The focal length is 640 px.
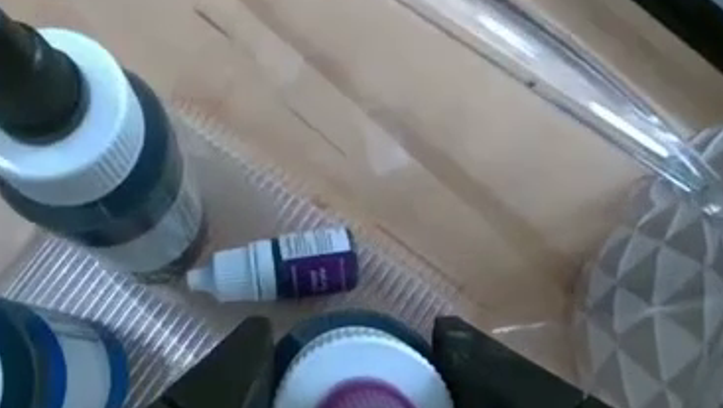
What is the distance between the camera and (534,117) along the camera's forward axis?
0.720ft

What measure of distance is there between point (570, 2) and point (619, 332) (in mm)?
122

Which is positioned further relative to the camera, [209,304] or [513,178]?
[513,178]

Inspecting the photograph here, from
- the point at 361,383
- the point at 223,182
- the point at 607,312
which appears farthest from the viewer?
the point at 223,182

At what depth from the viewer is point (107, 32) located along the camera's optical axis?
8.14 inches

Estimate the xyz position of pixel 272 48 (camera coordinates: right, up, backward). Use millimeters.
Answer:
(-30, 52, -213)

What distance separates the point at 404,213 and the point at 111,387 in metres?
0.10

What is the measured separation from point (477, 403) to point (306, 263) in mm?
99

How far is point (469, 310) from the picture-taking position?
0.658 feet

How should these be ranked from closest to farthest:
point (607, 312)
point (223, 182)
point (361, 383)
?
point (361, 383), point (607, 312), point (223, 182)

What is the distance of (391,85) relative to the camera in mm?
215

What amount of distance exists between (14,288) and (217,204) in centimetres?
6.7

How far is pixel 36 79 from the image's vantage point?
87 millimetres

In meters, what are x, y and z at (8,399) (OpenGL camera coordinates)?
(-0.059, -0.033, -0.100)

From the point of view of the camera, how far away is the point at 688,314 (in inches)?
5.51

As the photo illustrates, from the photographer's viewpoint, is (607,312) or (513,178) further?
(513,178)

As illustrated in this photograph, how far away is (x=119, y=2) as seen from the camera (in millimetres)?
210

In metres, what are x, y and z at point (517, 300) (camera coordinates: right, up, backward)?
(0.048, -0.030, -0.203)

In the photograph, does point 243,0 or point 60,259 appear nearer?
point 60,259

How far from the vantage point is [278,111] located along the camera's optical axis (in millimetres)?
208

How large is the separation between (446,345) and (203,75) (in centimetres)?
14.5

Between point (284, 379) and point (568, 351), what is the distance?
137 mm

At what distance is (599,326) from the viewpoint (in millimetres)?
179
